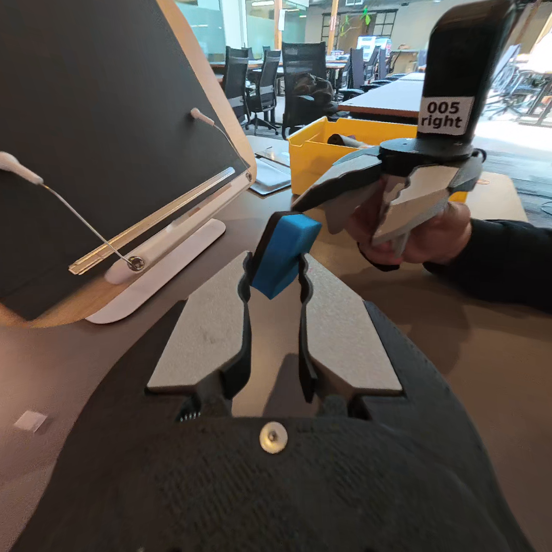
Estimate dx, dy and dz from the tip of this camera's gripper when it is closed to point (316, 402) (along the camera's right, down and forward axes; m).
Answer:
(0.034, 0.119, 0.039)

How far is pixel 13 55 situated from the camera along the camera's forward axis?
0.497 feet

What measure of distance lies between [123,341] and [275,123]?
4.452 metres

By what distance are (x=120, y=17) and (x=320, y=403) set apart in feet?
1.285

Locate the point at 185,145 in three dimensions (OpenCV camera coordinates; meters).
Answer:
(-0.098, -0.141, 0.250)

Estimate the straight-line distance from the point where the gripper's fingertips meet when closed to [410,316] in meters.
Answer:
0.190

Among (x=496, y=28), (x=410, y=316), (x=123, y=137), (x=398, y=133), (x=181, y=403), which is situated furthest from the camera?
(x=398, y=133)

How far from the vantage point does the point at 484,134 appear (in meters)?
3.734

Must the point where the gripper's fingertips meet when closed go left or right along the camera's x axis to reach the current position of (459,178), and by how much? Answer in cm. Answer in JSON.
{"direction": "right", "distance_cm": 12.3}

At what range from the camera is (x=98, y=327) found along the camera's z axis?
24.2 centimetres

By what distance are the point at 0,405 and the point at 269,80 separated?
4.236 metres

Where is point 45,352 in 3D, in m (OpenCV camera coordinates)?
(-0.220, 0.073, 0.221)

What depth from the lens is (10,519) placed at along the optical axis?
0.466 feet

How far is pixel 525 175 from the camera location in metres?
2.560

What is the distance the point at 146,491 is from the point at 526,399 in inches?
11.25

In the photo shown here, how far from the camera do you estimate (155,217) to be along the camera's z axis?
20.8cm

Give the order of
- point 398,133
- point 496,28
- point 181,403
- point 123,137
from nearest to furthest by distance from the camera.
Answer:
point 181,403
point 496,28
point 123,137
point 398,133

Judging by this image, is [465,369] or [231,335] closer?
[231,335]

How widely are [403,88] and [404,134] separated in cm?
231.7

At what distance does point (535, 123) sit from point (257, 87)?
4.859 m

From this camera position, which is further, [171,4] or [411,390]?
[171,4]

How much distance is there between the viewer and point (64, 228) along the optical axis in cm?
15.8

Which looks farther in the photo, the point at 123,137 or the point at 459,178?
the point at 123,137

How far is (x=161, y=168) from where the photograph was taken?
0.728ft

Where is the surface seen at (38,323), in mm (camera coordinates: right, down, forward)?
(-147, 29, 143)

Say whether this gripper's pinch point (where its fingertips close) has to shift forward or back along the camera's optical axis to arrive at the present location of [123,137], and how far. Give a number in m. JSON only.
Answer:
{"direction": "forward", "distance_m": 0.046}

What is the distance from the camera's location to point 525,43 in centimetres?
431.9
